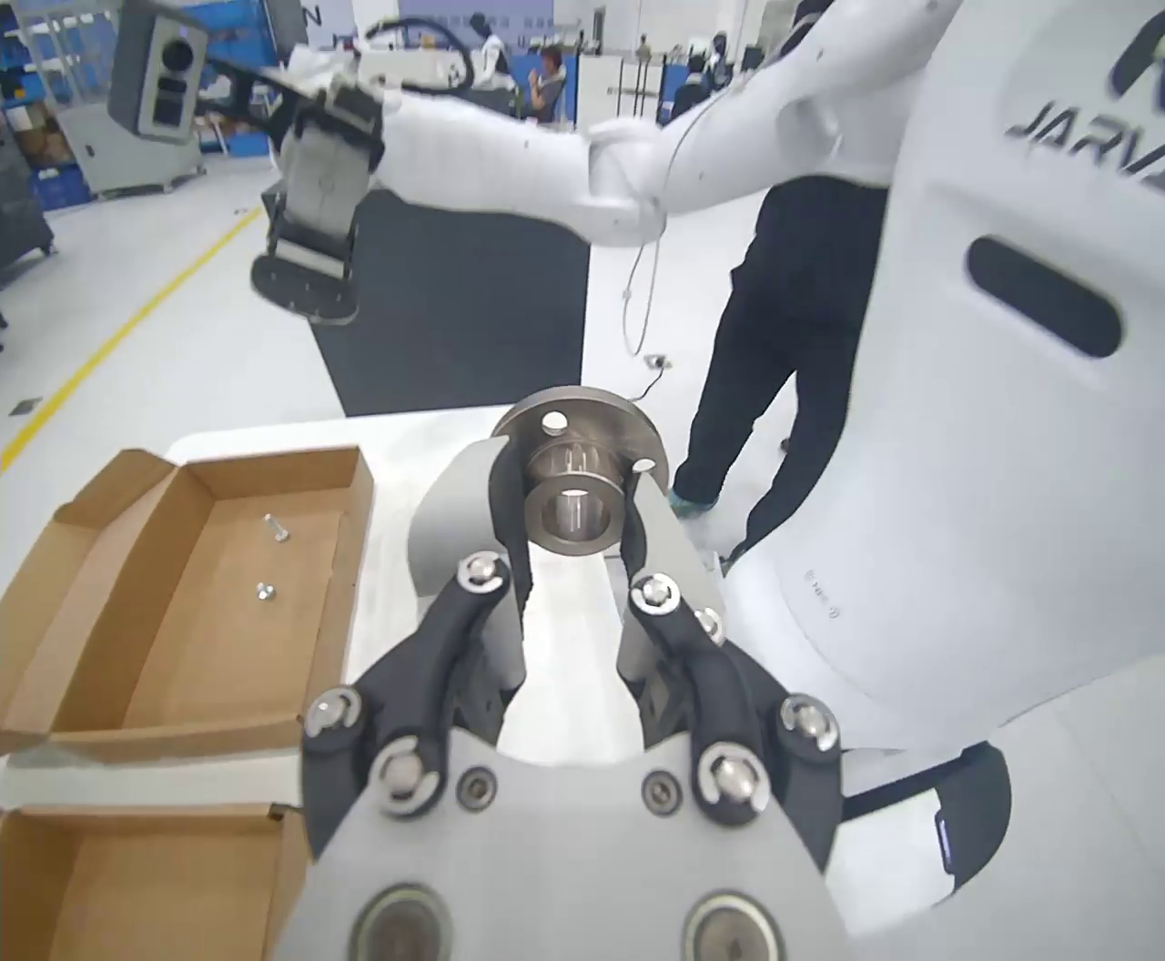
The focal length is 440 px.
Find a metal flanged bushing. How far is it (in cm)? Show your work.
Pixel: (580, 441)
Opposite edges: (560, 387), (613, 543)
Size in pixels = √((613 - 560)² + (543 - 387)²) = 165 px
Physical size ≈ 4.9 cm
Depth = focal length × physical size / size in pixels = 440 × 4.9 / 165 = 13.1 cm
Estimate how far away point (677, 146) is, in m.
0.407
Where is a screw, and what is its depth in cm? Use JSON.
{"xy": [803, 715], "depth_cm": 7.2}
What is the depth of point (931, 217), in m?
0.183
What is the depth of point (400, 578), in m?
0.488
